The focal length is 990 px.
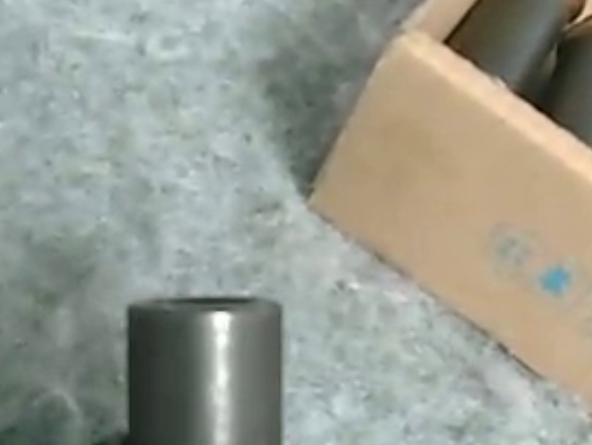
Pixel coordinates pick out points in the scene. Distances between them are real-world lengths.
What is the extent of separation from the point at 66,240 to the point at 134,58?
0.046 m

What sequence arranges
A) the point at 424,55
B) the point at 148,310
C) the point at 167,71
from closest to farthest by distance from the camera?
the point at 148,310, the point at 424,55, the point at 167,71

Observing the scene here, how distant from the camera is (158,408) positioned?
0.112 meters

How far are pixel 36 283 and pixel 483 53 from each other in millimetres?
105

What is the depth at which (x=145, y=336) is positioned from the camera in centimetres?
11.4

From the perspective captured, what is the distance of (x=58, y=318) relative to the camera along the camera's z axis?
17.2 cm

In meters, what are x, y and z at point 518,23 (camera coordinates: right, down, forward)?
(0.048, -0.043, 0.220)

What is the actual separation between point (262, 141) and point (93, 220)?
0.132 feet

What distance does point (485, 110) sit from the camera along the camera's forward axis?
0.157 metres

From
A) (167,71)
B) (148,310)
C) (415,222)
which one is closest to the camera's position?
(148,310)

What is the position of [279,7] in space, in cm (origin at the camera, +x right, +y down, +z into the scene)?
(-0.4, -4.8, 22.5)

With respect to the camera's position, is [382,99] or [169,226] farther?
[169,226]

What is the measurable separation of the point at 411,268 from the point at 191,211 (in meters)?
0.044

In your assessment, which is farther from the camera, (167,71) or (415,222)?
(167,71)

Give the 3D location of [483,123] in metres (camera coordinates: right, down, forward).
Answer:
(0.030, -0.015, 0.159)

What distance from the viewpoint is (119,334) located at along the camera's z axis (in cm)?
17.4

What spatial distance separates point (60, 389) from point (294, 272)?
0.165 ft

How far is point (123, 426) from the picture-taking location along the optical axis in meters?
0.165

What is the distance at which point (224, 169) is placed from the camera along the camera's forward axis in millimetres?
198

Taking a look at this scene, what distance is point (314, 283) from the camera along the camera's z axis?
0.622 feet

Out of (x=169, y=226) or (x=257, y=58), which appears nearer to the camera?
(x=169, y=226)

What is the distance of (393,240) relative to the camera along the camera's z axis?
19.0cm
